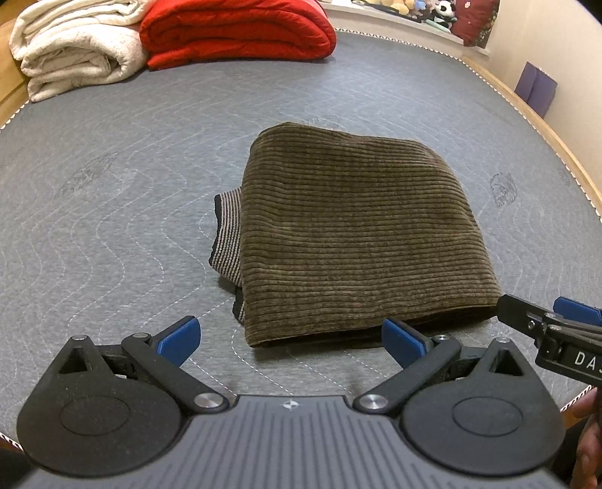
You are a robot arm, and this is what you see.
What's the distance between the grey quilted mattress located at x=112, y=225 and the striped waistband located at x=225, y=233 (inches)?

6.6 inches

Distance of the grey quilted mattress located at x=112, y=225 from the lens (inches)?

11.9 inches

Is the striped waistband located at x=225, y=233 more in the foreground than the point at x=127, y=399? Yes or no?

no

